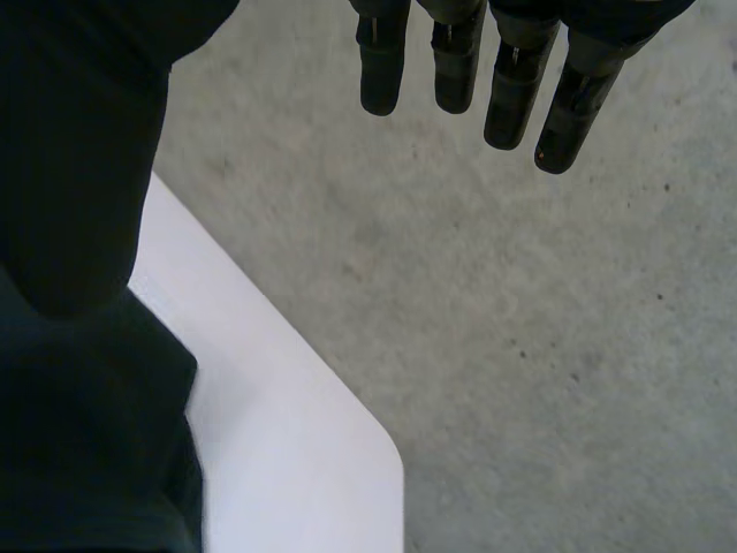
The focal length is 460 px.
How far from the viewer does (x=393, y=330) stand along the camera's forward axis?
0.594 metres

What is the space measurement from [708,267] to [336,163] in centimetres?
46.7

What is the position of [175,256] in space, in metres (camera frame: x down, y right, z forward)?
(-0.017, -0.197, 0.472)

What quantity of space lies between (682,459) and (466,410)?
292 mm

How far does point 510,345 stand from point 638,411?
19.2 centimetres

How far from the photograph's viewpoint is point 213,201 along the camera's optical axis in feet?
1.887

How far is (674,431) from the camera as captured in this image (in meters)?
0.590

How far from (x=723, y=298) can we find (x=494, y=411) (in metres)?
0.311

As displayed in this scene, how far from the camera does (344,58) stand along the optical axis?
528 mm

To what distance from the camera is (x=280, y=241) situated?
0.580m

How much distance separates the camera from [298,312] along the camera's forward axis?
598 mm

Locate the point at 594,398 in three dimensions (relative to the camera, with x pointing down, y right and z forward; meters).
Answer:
(0.164, 0.302, 0.591)

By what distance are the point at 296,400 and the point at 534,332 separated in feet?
1.020

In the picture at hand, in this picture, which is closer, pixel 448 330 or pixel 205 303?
pixel 205 303

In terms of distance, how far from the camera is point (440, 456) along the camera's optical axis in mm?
629

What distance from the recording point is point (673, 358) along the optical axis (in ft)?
1.869

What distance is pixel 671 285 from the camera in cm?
55.0

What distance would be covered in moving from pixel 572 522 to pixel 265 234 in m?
0.583

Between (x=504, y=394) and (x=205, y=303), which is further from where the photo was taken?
(x=504, y=394)

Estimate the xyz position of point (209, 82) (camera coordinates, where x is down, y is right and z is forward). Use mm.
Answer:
(-230, -188, 545)
